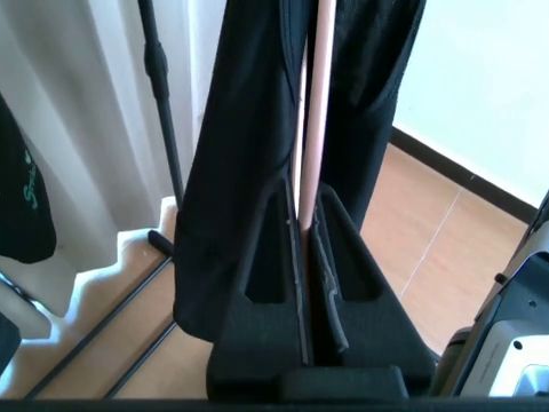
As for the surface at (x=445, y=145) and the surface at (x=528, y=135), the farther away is the surface at (x=445, y=145).
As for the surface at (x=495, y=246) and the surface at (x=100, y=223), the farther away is the surface at (x=495, y=246).
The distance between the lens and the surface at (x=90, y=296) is 1.167 metres.
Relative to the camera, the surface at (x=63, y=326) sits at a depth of 1.105 metres.
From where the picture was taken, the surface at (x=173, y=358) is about 1.097 metres away.
